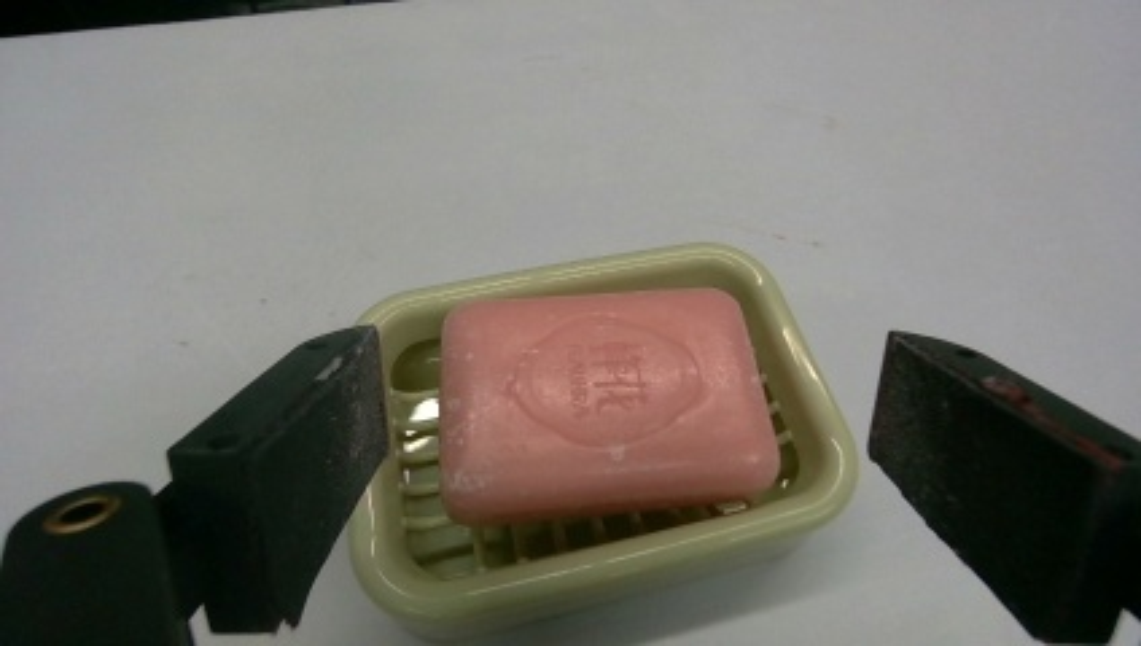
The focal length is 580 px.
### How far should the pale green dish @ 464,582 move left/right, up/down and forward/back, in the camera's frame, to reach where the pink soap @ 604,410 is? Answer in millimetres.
right 30 millimetres / up 36 millimetres / forward 6 millimetres

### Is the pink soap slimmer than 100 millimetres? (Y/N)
Y

